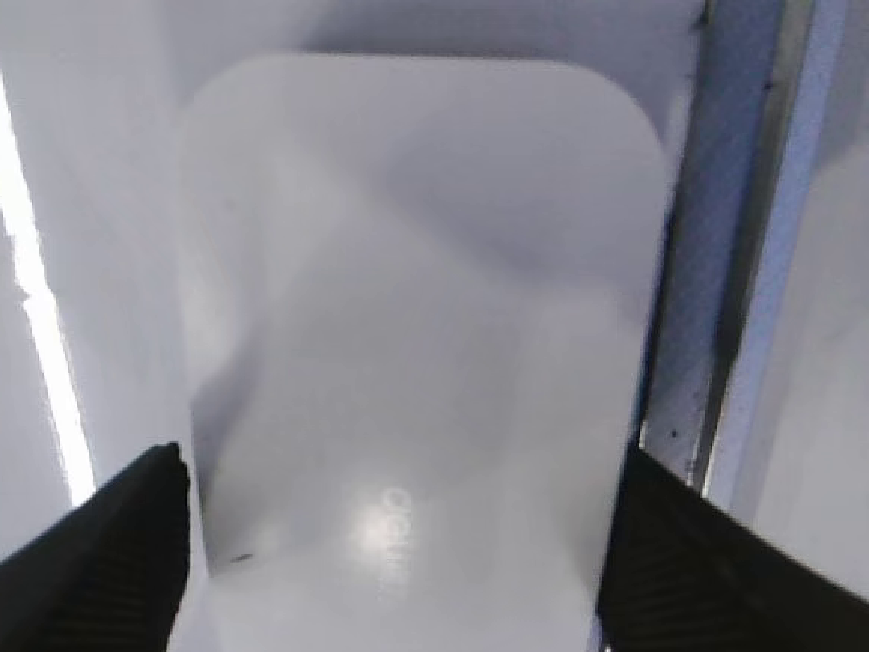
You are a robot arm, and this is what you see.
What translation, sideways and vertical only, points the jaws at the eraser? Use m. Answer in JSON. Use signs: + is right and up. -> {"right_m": 0.004, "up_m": 0.031}
